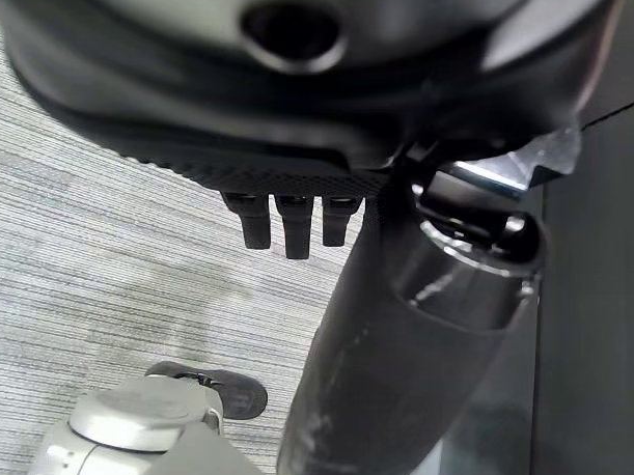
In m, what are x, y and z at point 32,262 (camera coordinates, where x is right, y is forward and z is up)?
(-0.410, 0.475, -0.038)

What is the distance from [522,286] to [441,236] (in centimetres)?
1.9

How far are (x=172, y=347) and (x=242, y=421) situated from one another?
0.578 feet

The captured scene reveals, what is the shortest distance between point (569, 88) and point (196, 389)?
35.0 centimetres

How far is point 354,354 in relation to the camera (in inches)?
3.36

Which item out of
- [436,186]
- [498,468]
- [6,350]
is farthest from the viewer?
[498,468]

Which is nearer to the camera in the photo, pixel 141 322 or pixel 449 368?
pixel 449 368

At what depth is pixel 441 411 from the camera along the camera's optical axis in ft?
0.264

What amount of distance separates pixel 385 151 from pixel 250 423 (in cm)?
60.6

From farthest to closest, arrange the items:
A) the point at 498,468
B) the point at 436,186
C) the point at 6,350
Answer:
the point at 498,468 → the point at 6,350 → the point at 436,186

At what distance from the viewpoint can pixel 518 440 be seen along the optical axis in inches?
22.20

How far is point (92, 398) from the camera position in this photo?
0.220m

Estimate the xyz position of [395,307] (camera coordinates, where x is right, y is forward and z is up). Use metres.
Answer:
(0.019, 0.074, -0.017)

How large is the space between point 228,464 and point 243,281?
1.298 ft

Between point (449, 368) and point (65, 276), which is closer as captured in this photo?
point (449, 368)

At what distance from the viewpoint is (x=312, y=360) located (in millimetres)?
107

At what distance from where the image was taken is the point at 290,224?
0.158 metres

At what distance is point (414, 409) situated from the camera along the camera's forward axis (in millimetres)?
82

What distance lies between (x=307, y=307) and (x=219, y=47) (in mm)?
583

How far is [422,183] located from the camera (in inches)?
2.78

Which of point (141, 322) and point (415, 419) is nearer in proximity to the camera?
point (415, 419)

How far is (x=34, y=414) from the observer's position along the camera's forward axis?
44.9 cm

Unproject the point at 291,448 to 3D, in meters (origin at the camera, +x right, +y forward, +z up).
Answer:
(-0.010, 0.116, -0.080)
